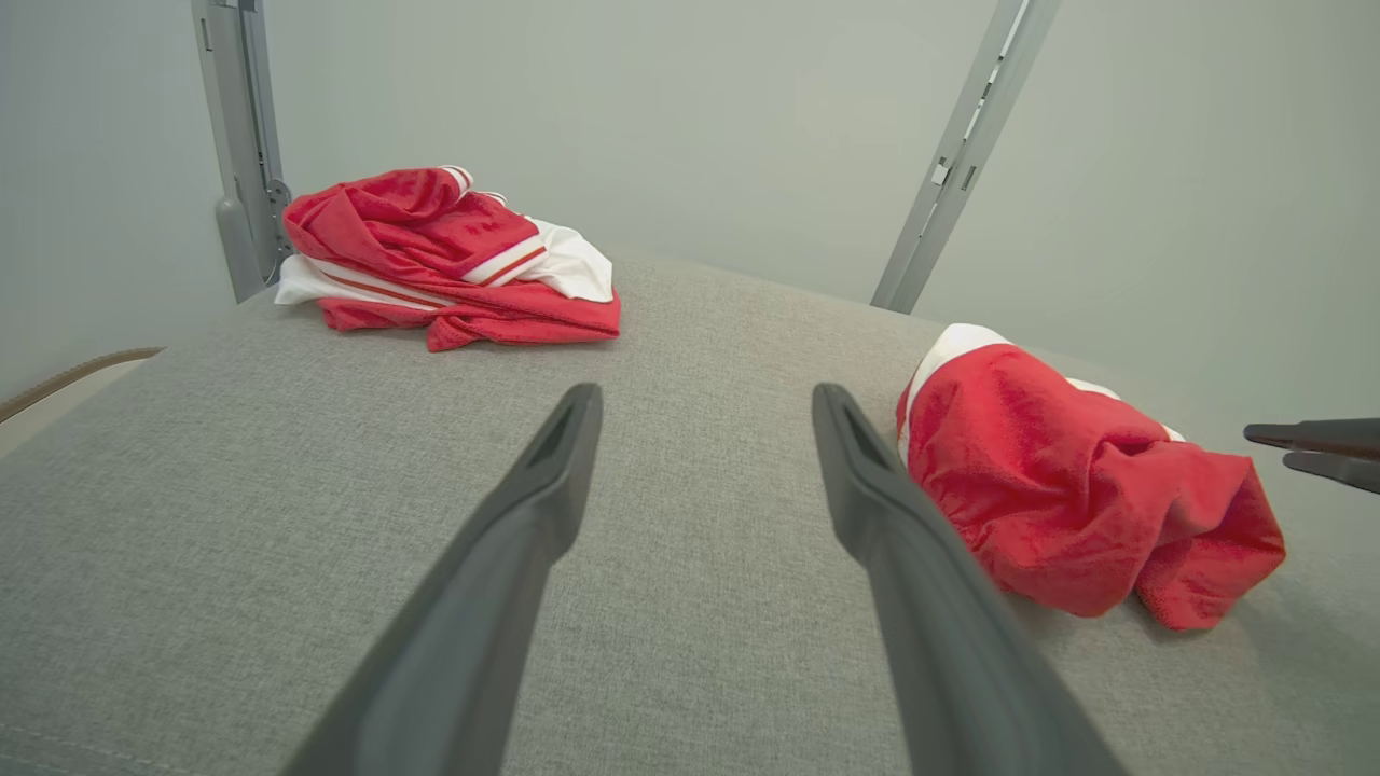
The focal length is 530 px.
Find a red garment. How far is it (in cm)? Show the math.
Pixel: (400, 224)
Endpoints: (446, 168), (457, 347)
Size in pixels = √((457 − 446)² + (347 − 168)²) = 179 px
Real size ≈ 11.5 cm
Depth = focal length × real size ÷ size in pixels = 530 × 11.5 ÷ 179 = 34.1 cm
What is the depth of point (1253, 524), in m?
0.263
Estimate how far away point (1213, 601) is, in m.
0.255
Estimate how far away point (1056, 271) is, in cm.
83.0
